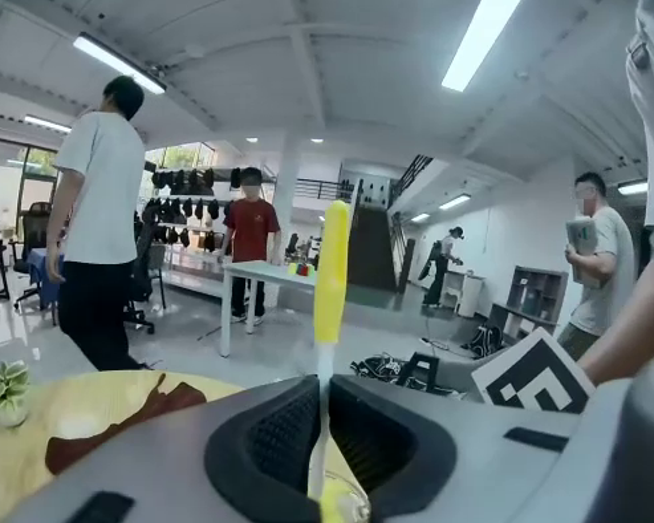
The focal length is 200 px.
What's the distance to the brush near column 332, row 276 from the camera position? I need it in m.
0.10 metres
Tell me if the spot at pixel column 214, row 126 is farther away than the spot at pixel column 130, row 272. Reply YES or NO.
YES
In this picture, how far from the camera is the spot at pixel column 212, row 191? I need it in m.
2.49 metres
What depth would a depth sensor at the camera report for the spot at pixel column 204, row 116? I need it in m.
2.56 metres
